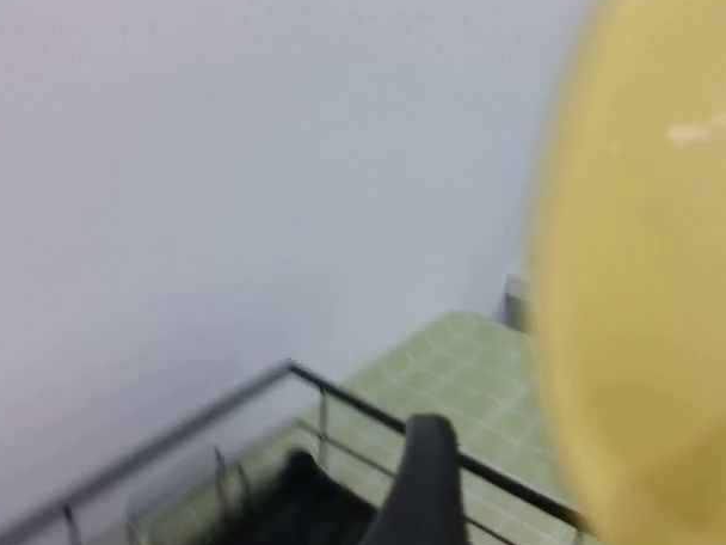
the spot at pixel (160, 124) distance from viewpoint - 47.1cm
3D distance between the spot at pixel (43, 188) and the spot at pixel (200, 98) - 11.8cm
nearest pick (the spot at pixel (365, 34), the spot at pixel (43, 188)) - The spot at pixel (43, 188)
